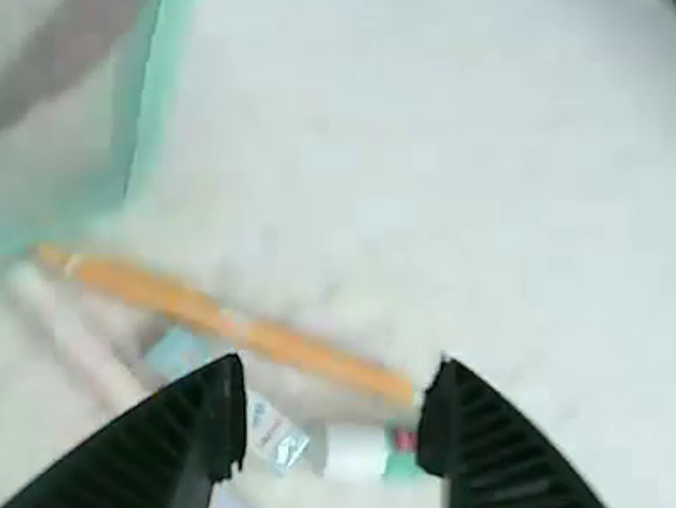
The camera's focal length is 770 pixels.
[INFO] pixel of the green-capped tube: (364, 450)
[INFO] camera-to-orange pencil near (225, 328) distance: 0.277 metres.
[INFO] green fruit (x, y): Not in this picture.
[INFO] the white pen range from camera: 0.259 metres.
